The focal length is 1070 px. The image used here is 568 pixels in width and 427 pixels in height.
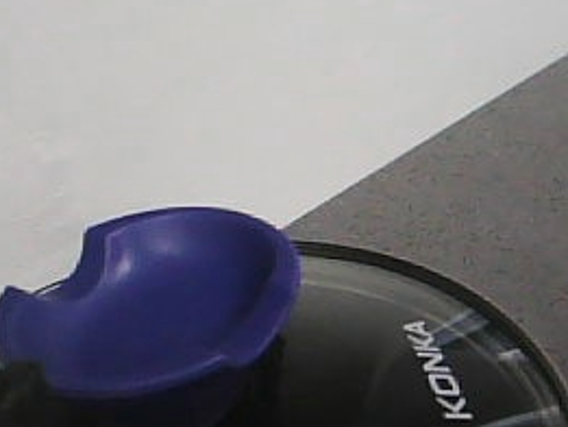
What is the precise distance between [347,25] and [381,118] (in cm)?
7.2

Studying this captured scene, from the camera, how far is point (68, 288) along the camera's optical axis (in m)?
0.23

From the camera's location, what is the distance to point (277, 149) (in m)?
0.59

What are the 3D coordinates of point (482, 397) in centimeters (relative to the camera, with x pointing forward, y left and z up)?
(23.3, -4.3, -3.9)

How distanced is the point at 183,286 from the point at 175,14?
309mm

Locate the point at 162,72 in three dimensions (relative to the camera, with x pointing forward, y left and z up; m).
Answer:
(0.519, 0.059, 0.068)

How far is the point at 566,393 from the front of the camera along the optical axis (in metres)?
0.23

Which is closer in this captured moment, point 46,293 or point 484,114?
point 46,293

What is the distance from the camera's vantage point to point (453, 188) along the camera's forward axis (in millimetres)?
627

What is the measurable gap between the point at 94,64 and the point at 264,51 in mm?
105

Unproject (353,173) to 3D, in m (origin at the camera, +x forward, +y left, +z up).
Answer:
(0.643, -0.042, 0.024)

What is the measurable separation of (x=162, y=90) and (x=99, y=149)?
4.3cm

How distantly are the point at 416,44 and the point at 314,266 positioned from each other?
38.2 centimetres

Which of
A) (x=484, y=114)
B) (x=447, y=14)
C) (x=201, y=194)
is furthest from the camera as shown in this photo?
(x=484, y=114)

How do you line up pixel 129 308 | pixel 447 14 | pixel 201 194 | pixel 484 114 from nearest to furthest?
1. pixel 129 308
2. pixel 201 194
3. pixel 447 14
4. pixel 484 114

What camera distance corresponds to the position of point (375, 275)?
0.28m

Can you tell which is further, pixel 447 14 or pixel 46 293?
pixel 447 14

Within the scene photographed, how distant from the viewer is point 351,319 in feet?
0.86

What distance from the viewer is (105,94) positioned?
500mm

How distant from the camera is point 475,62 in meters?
0.69

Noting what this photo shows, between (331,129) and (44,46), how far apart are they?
0.651ft

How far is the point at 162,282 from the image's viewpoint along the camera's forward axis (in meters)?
0.23

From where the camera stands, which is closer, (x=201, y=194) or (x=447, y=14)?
(x=201, y=194)
